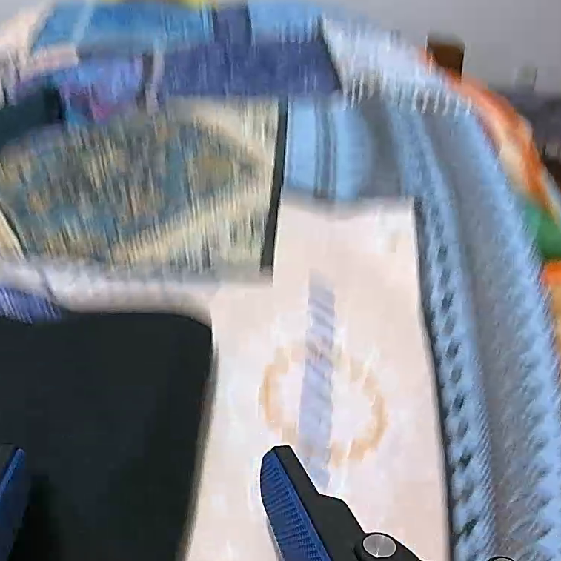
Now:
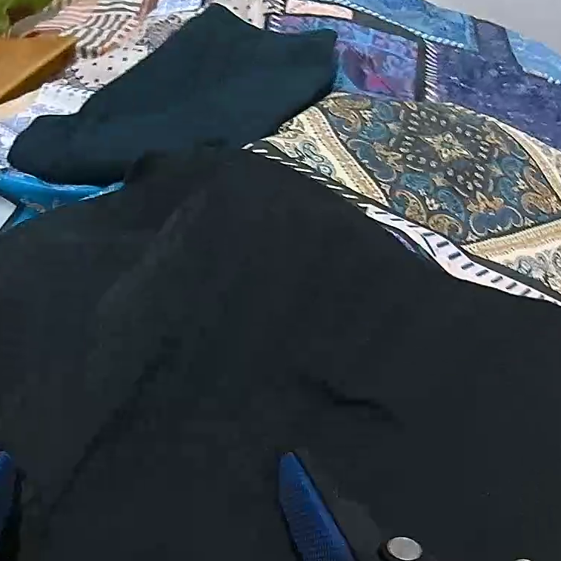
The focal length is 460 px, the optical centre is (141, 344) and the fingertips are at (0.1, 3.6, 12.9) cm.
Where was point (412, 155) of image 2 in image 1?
[63, 193]
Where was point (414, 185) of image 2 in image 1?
[57, 223]
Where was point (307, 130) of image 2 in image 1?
out of view
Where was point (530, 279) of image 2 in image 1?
[180, 261]
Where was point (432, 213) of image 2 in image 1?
[73, 242]
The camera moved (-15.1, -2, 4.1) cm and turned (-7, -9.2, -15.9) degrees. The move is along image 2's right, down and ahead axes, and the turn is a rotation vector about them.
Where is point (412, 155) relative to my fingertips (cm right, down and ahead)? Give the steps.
In image 1: (63, 193)
Lens distortion: too large to triangulate
Depth by eye ≈ 24.7 cm
Right of the camera ≈ 18.0 cm
Down from the camera ≈ -12.5 cm
Offset = (right, down, depth) - fingertips = (18.0, -12.5, 24.7) - (0.1, 3.6, 12.9) = (17.9, -16.1, 11.8) cm
Between the fingers? no
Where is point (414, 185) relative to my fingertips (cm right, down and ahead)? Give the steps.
In image 1: (57, 223)
Lens distortion: too large to triangulate
Depth by eye ≈ 23.6 cm
Right of the camera ≈ 16.9 cm
Down from the camera ≈ -9.8 cm
Offset = (right, down, depth) - fingertips = (16.9, -9.8, 23.6) - (0.1, 3.6, 12.9) = (16.8, -13.4, 10.7) cm
Between the fingers? no
